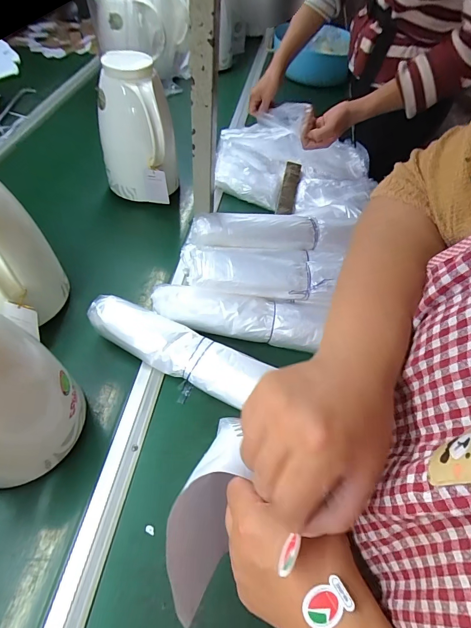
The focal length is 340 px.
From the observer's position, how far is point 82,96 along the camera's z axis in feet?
2.876

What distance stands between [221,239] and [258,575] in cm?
47.7

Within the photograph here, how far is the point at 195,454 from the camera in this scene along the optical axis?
1.538 feet

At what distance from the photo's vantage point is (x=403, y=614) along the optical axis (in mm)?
193

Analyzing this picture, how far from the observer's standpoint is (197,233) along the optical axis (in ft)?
1.940

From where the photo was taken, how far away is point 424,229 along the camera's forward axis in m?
0.278

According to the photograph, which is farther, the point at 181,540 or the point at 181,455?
the point at 181,455

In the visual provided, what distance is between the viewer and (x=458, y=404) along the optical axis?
0.621 feet

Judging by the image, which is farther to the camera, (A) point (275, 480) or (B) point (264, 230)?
(B) point (264, 230)

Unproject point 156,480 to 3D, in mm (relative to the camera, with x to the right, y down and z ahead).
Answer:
(-103, 218, 446)

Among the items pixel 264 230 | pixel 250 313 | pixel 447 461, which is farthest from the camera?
pixel 264 230

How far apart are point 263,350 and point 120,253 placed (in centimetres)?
46.0

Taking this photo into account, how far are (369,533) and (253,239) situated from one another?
48.2 centimetres

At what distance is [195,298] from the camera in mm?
543

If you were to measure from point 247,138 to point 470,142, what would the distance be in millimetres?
736

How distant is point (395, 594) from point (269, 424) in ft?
0.427

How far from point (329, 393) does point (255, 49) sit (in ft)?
6.117

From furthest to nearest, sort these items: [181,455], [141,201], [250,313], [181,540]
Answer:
[141,201] → [250,313] → [181,455] → [181,540]

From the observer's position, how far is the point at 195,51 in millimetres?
423

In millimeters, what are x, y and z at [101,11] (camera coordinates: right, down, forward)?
(-360, -809, 915)

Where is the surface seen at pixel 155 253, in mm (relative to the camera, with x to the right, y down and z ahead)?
(-198, -149, 843)

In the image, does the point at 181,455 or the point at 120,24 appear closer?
the point at 181,455

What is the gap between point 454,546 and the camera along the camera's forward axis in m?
0.170
